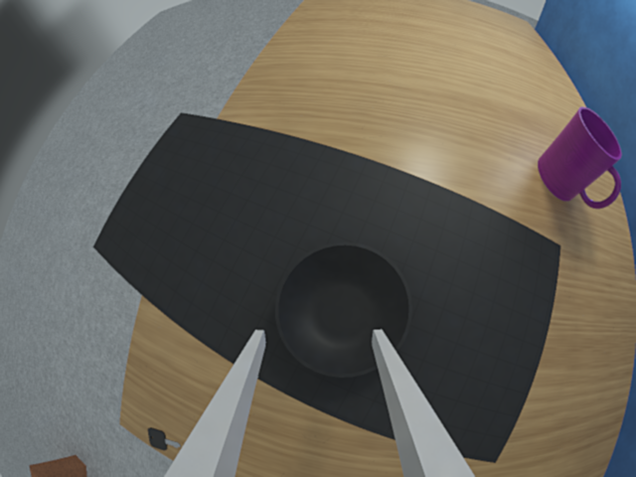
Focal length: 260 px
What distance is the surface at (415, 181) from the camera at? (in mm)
Looks like 273 millimeters.

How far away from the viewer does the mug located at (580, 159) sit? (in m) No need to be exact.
Approximately 0.18 meters.

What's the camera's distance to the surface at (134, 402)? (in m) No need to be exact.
I'd say 0.22 meters.

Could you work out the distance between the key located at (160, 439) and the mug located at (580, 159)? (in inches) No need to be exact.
Straight line: 23 inches.

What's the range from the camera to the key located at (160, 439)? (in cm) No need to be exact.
Maybe 20 centimeters.

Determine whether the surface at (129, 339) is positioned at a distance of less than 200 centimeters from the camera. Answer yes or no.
Yes.

